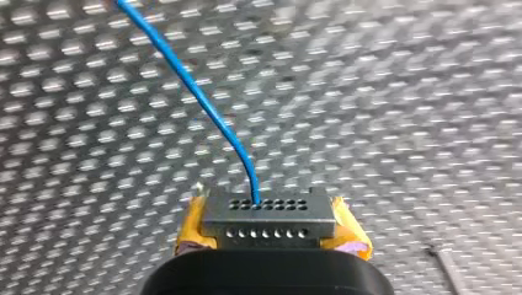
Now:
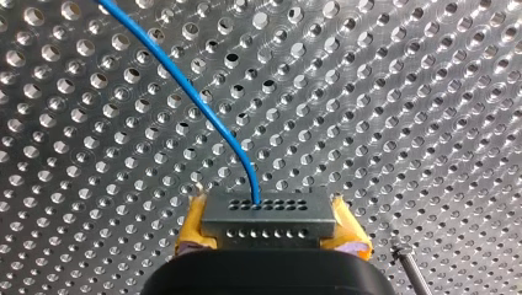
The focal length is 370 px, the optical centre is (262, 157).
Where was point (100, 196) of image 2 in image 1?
[137, 184]
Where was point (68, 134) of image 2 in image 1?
[110, 122]
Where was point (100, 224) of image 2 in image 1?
[136, 212]
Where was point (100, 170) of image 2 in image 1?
[139, 158]
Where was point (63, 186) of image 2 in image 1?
[102, 173]
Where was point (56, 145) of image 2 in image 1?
[97, 133]
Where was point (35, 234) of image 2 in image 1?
[72, 220]
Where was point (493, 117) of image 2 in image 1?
out of view
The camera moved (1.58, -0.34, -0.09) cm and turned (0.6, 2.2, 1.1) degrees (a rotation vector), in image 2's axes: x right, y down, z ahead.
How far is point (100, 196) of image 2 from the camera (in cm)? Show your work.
Match in image 1: (137, 184)
Lens distortion: small
With the camera's turn undone = (137, 184) rotated by (-0.6, -2.2, -1.1) degrees = (121, 191)
Disparity in x = 121 - 100 = 21 px
Pixels from centre = 121 - 262 = -141 px
Depth = (focal length * move right - pixels from centre * move ahead) / disparity = (370 * 1.58 - (-141) * (-0.09)) / 21 = (584.6 - 12.69) / 21 = 571.91 / 21 = 27.2 cm
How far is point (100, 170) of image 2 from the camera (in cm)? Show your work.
Match in image 1: (139, 158)
Lens distortion: small
With the camera's turn undone = (139, 158) rotated by (-0.6, -2.2, -1.1) degrees = (123, 164)
Disparity in x = 123 - 100 = 23 px
Pixels from centre = 123 - 262 = -139 px
Depth = (focal length * move right - pixels from centre * move ahead) / disparity = (370 * 1.58 - (-139) * (-0.09)) / 23 = (584.6 - 12.51) / 23 = 572.09 / 23 = 24.9 cm
